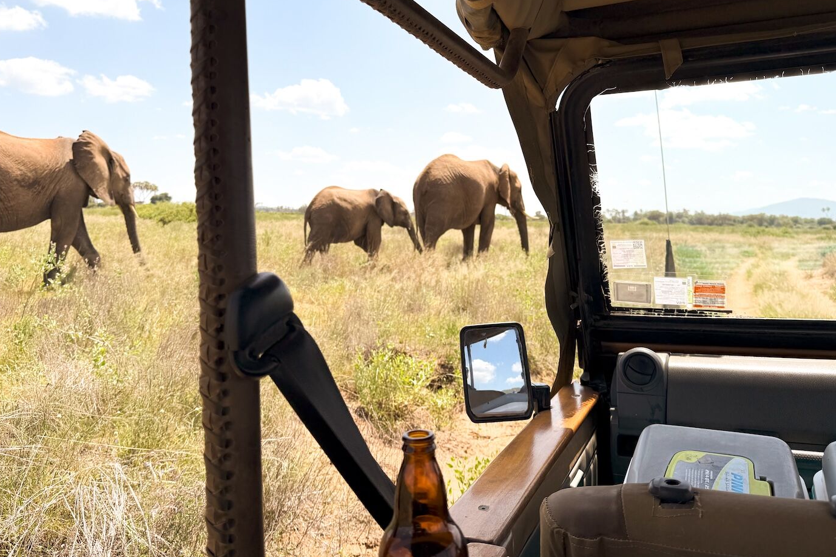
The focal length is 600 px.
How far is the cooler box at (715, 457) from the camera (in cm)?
128.9
